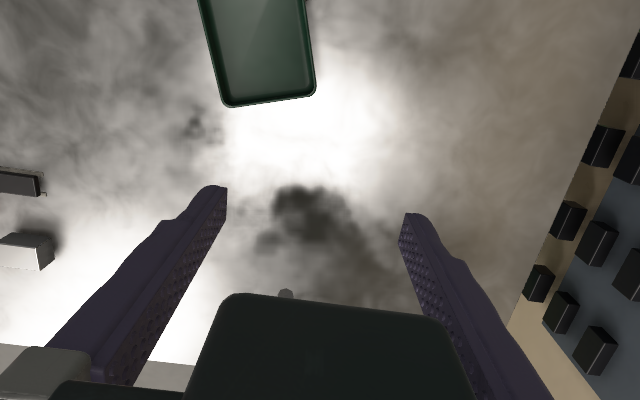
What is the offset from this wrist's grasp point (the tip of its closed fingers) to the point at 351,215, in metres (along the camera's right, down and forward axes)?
(0.041, 0.012, 0.279)

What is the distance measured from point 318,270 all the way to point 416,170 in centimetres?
18.0

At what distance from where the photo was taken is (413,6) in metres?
0.36

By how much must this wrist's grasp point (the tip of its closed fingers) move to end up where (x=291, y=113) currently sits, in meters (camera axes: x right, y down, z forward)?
(-0.029, -0.102, 0.231)

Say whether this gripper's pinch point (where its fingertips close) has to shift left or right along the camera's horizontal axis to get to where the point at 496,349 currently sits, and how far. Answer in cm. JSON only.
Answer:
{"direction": "right", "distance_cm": 4.7}

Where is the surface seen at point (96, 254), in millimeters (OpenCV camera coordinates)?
(-291, 71, 474)

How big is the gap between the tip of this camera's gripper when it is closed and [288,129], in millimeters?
255

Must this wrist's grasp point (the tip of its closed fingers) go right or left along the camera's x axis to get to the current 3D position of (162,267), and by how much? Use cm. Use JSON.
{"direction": "left", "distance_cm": 4.3}

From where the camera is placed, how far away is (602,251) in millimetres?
526

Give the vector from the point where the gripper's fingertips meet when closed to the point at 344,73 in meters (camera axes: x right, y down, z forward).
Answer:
(0.028, -0.140, 0.214)

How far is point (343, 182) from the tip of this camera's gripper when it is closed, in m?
0.27

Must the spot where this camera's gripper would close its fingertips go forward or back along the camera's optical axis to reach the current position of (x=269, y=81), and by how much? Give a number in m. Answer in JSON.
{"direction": "forward", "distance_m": 0.215}

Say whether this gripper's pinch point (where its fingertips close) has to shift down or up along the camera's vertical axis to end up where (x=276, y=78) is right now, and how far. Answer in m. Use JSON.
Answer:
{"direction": "up", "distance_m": 0.135}

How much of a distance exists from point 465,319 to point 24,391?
10.0 centimetres

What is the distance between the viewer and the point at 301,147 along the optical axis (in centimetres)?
41.4

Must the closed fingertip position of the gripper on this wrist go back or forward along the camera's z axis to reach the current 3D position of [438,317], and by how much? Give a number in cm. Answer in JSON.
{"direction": "back", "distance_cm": 5.4}

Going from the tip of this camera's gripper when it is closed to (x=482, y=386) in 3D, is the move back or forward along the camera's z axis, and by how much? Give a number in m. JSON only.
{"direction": "back", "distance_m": 0.084}

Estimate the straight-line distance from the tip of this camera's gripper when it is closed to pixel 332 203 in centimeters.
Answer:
27.3

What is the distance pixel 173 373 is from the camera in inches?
67.61

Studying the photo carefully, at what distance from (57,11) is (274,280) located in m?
0.38
